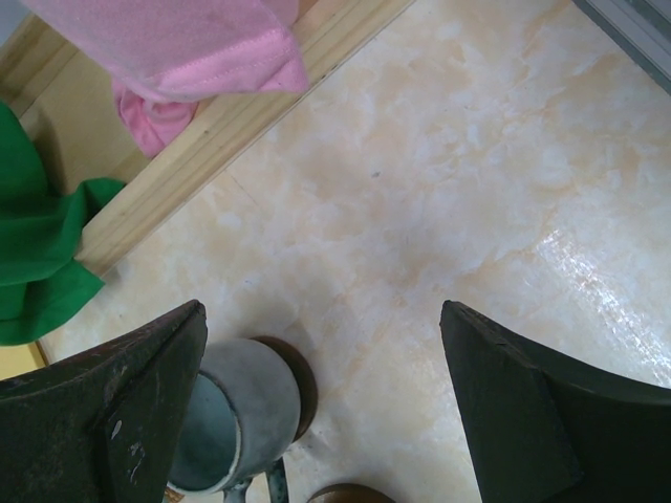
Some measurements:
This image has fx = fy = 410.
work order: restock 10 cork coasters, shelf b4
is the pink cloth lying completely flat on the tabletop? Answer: no, it's draped over the edge of a wooden tray or box.
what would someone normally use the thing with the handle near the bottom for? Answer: it's normally used for drinking things like coffee or tea.
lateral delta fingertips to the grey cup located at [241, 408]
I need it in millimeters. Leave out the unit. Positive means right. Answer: -52
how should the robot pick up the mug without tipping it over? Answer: grip it gently by the handle or rim and lift it slowly while keeping it level.
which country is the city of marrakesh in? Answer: marrakesh is in morocco.
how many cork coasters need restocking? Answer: 10 coasters
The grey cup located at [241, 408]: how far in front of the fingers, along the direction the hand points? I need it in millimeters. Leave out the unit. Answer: 7
